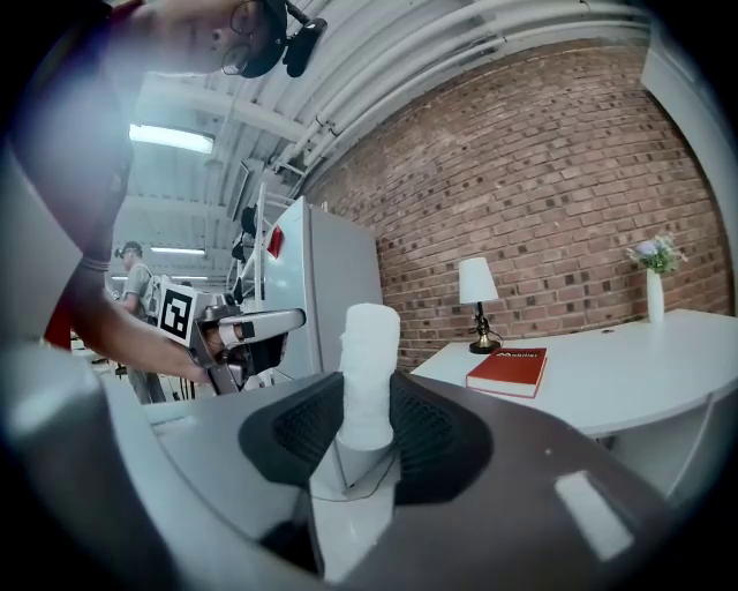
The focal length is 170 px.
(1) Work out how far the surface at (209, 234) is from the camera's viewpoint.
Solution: 309.1 centimetres
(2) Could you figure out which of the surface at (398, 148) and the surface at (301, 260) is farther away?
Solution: The surface at (398, 148)
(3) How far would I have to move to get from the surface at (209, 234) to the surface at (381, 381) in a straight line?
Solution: 491.5 centimetres
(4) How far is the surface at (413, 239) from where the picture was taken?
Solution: 103.5 centimetres
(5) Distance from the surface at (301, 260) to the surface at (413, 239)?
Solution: 67.5 centimetres
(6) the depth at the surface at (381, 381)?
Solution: 10.2 centimetres
